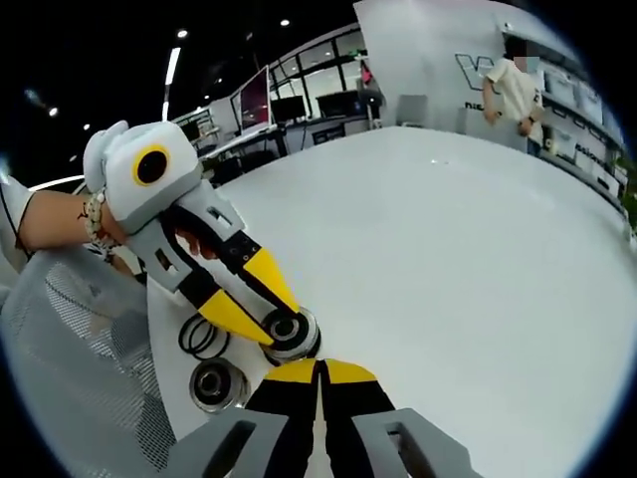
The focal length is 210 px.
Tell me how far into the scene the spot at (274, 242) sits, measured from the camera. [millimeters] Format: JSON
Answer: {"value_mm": 249}
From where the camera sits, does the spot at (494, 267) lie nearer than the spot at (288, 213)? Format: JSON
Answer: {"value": true}
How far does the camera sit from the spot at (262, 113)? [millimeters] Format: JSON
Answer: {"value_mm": 608}
